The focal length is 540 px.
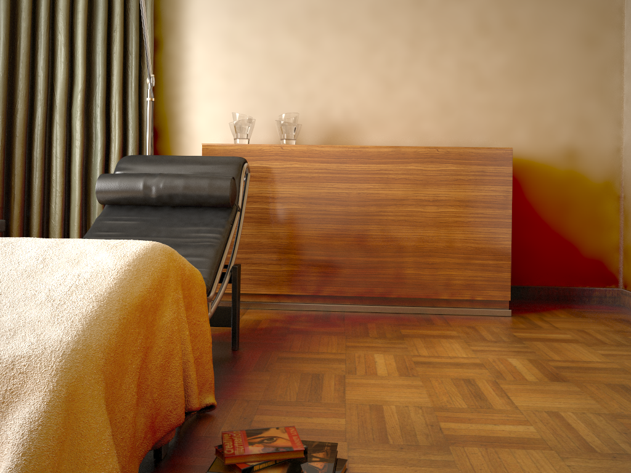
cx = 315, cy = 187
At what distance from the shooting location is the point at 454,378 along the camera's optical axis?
190 cm

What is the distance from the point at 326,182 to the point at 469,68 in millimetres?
1204

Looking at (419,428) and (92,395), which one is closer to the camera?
(92,395)

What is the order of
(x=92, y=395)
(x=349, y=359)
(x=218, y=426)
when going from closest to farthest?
1. (x=92, y=395)
2. (x=218, y=426)
3. (x=349, y=359)

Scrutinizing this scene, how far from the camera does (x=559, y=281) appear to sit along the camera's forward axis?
3299mm

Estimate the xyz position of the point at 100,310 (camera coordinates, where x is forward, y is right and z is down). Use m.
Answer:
(1.01, -0.40, 0.23)

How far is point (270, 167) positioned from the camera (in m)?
2.95

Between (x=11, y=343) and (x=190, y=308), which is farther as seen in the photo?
(x=190, y=308)

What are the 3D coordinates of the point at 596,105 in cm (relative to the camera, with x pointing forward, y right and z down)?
(330, 170, -50)

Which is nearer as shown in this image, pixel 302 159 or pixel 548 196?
pixel 302 159

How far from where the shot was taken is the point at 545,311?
9.97 ft

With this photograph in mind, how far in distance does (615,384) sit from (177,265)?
1539 mm

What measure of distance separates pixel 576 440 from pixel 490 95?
2.30 m

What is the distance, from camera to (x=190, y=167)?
2379mm

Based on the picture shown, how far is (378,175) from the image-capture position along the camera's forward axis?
2923 millimetres

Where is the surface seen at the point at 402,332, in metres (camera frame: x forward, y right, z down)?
(2.52, 0.40, 0.67)

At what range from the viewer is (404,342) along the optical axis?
2.35 m

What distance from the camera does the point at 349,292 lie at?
292 centimetres

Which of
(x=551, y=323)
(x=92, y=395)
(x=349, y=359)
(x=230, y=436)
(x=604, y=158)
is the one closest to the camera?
(x=92, y=395)

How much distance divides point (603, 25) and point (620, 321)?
69.1 inches

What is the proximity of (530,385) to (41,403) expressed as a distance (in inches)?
61.4

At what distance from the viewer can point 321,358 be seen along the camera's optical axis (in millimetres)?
2094

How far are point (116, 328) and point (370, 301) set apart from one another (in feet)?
6.78
